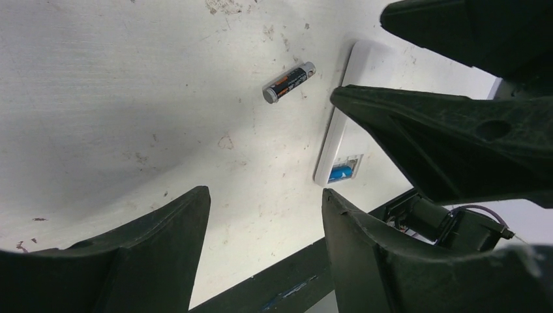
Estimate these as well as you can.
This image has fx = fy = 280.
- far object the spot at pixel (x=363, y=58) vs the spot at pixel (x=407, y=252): The spot at pixel (x=363, y=58)
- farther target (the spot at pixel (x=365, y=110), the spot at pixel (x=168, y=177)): The spot at pixel (x=168, y=177)
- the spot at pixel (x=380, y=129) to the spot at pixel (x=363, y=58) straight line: 9.6 centimeters
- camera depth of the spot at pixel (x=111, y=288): 6.1 centimeters
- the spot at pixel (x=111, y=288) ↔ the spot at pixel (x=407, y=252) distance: 6.7 centimeters
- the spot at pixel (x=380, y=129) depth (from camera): 14.8 centimeters
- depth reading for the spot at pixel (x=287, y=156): 23.2 centimeters
